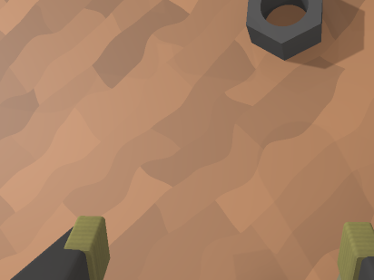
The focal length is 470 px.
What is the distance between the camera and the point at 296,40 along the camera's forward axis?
0.791 ft

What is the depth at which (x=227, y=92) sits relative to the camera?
0.857 ft

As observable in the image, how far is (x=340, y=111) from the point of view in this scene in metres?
0.241

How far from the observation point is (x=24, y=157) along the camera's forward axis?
0.285 m

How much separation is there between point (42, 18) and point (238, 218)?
7.11 inches

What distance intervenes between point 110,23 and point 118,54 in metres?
0.022

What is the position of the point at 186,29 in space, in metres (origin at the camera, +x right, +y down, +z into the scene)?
(0.000, -0.065, 0.279)

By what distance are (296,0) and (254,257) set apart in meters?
0.140

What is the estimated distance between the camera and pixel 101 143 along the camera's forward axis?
0.897ft

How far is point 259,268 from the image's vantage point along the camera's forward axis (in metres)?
0.231

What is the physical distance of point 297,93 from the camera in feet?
0.820

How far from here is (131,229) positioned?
0.834 ft

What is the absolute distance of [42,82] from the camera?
296 mm

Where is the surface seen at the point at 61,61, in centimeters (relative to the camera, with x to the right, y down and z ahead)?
(-7.6, -4.8, 29.6)

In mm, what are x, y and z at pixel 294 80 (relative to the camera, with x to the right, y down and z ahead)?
(58, -32, 252)
